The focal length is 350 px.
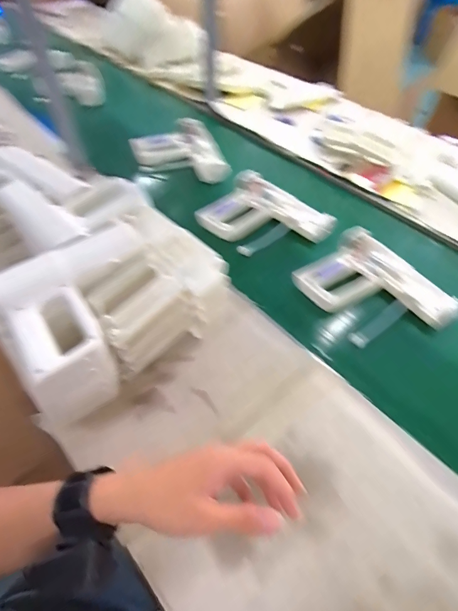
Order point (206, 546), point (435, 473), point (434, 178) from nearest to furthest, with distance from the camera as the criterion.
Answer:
point (206, 546) → point (435, 473) → point (434, 178)

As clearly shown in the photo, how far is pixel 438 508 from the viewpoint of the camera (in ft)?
1.32

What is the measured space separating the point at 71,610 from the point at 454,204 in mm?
958

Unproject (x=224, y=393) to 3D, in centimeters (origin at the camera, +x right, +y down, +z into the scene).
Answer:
(-0.6, 12.6, 50.5)

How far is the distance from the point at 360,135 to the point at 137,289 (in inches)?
29.27

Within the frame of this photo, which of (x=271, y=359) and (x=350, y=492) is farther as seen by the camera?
(x=271, y=359)

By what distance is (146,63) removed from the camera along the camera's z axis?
127.7cm

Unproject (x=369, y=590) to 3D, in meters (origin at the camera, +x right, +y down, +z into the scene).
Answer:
(0.141, 0.286, 0.351)

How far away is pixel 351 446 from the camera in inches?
17.64

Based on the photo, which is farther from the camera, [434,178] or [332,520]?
[434,178]

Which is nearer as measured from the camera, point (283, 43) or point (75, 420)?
point (75, 420)

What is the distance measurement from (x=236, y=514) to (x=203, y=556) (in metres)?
0.16

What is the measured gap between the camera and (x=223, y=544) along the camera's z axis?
392 millimetres

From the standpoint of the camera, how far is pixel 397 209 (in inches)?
30.78

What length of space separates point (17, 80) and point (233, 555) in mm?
1576

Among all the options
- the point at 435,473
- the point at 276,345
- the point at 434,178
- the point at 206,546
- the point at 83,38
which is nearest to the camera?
the point at 206,546

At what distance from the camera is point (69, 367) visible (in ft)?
1.25

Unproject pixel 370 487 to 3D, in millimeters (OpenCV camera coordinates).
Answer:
(168, 217, 416)

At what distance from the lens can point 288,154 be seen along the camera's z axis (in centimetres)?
89.4

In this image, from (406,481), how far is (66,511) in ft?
1.23

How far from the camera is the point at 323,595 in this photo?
35.3 cm

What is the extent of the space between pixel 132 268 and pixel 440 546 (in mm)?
492

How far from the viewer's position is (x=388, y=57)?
1454 millimetres
